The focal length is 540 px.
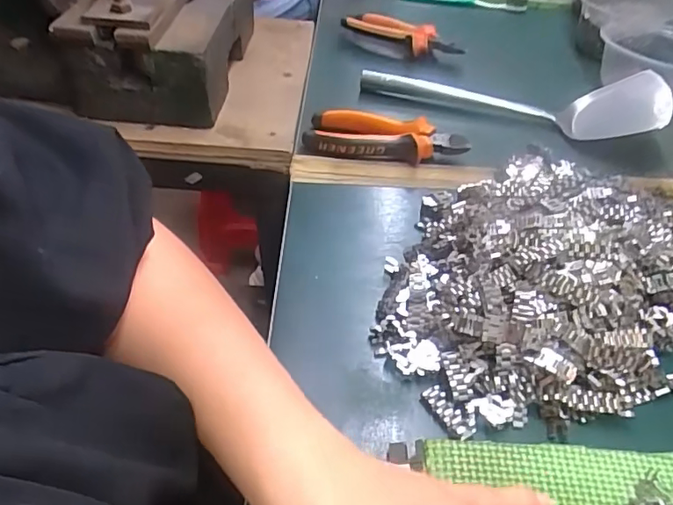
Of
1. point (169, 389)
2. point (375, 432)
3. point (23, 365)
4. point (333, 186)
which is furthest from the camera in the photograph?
point (333, 186)

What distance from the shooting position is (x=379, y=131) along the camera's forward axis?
519mm

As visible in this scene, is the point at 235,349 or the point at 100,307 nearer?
the point at 100,307

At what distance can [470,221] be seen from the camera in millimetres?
419

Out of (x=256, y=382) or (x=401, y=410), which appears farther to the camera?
(x=401, y=410)

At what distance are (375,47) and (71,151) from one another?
1.563 feet

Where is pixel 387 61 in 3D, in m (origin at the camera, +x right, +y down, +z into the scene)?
(0.063, -0.233, 0.672)

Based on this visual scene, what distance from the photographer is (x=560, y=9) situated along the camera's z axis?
819 mm

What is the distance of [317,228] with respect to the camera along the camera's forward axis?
447 mm

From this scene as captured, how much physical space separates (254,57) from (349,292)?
42.4 centimetres

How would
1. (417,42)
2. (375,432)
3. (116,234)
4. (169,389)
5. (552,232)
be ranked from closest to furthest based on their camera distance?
(169,389)
(116,234)
(375,432)
(552,232)
(417,42)

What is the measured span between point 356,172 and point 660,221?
0.255m

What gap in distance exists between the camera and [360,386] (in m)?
0.341

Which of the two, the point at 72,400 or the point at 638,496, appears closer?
the point at 72,400

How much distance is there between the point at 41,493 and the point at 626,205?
41.6 centimetres

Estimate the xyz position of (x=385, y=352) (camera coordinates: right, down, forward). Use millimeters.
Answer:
(33, 67, 356)

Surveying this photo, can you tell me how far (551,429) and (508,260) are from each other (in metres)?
0.115

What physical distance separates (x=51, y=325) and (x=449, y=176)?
35.9 centimetres

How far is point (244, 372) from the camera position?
0.859 feet

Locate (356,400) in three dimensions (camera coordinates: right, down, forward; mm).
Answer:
(13, 94, 333)

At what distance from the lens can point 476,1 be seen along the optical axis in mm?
831

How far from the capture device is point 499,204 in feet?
1.442

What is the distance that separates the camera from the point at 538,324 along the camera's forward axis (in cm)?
33.1
